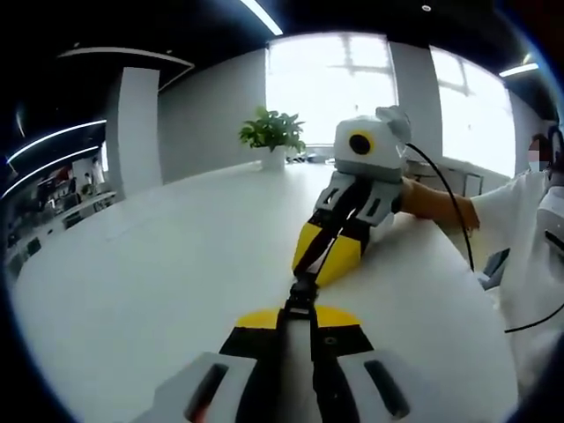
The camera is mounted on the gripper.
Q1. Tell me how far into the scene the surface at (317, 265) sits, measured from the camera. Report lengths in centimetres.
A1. 18.2 centimetres or so.

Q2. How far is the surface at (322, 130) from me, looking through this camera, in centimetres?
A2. I'd say 218.3 centimetres.

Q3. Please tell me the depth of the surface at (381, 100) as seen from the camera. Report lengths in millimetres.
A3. Estimated at 1778 millimetres.

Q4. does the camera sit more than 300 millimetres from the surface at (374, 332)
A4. Nope

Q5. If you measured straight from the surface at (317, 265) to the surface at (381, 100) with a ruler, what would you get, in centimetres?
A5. Estimated: 251.1 centimetres.

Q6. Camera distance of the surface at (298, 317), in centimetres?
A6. That's 11.7 centimetres.

